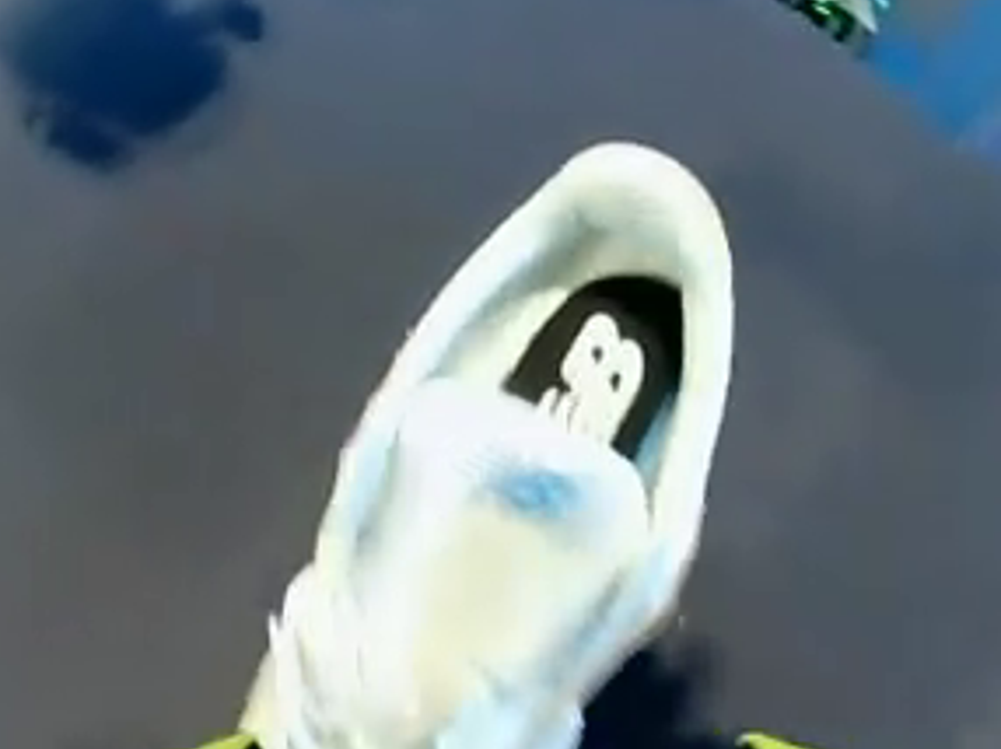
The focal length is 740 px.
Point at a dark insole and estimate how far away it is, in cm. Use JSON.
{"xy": [600, 369], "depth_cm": 24.3}
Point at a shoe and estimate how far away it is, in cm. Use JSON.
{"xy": [505, 537], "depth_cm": 17.8}
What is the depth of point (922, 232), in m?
0.30
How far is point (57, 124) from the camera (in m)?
0.33
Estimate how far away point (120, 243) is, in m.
0.31
